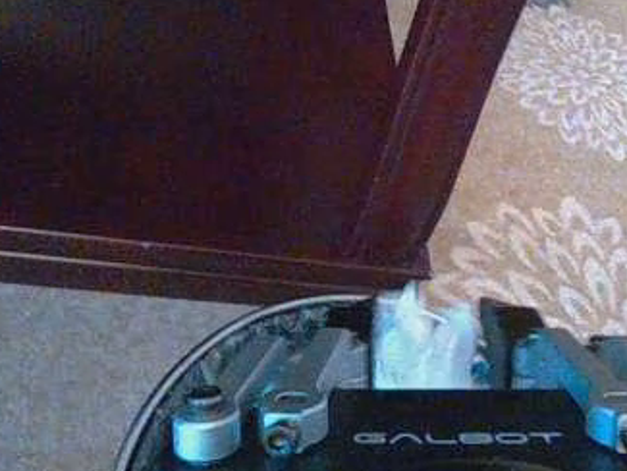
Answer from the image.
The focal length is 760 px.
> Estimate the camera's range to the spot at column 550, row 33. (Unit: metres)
~1.117 metres
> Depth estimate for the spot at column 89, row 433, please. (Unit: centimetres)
~61.0 centimetres
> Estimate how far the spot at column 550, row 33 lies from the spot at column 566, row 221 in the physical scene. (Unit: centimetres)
~39.0 centimetres
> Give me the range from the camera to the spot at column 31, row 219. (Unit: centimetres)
~64.6 centimetres
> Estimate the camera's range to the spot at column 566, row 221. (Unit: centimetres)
~87.2 centimetres
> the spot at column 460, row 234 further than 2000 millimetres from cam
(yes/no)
no
